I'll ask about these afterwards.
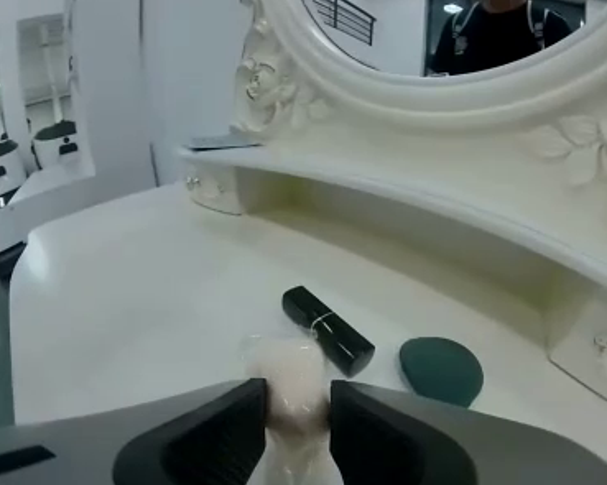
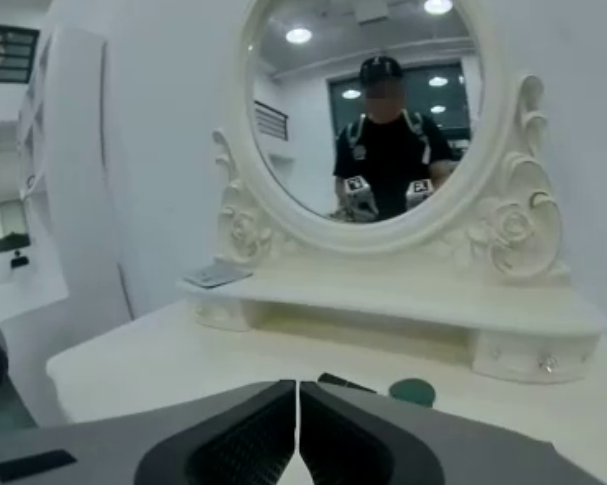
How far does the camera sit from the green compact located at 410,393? 25.2 centimetres.
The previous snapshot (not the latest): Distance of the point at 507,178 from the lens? 20.4 centimetres.
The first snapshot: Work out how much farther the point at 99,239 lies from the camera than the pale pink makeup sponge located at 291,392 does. 19.8 centimetres.
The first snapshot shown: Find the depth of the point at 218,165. 33.6 centimetres.
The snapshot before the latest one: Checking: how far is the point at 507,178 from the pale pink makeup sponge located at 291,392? 26.7 centimetres.
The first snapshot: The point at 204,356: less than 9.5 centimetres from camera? Nope.
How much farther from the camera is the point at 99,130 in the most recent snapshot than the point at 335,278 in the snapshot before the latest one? 60.4 centimetres.
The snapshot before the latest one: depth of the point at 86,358 13.3 centimetres.
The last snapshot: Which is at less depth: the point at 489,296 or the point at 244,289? The point at 489,296.
